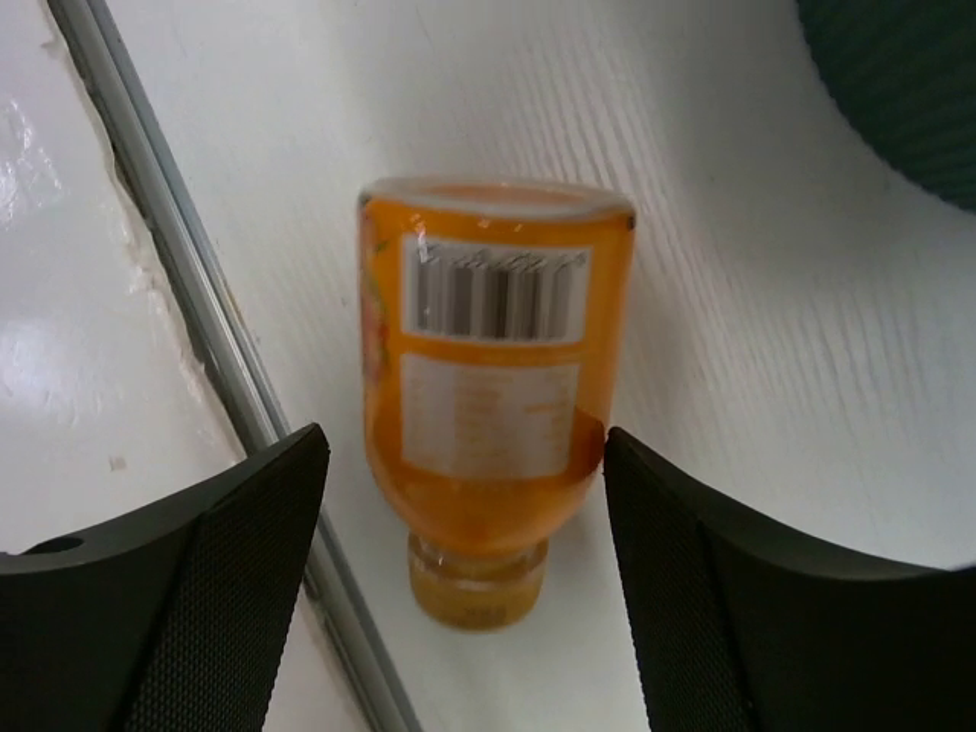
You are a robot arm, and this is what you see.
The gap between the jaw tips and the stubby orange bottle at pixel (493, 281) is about 5.0 centimeters.
